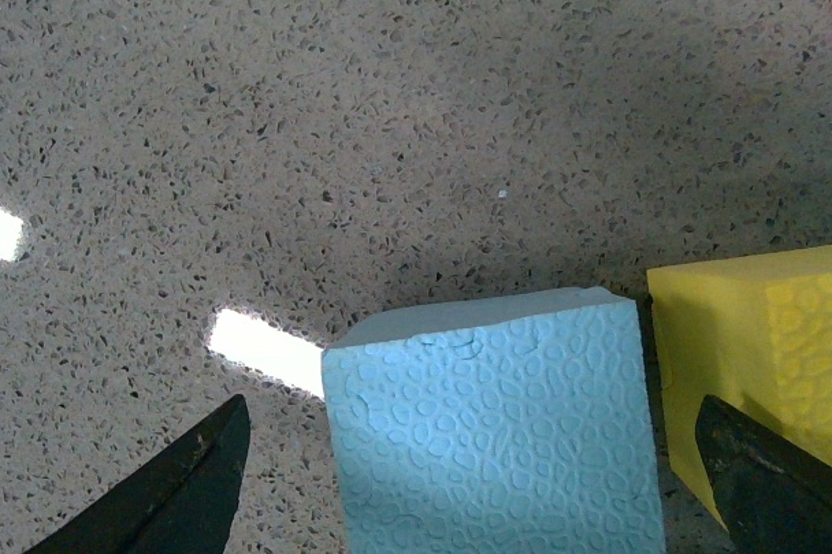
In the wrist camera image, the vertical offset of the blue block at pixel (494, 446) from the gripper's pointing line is 0.003 m down.
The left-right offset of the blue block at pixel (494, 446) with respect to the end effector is 0.006 m right.
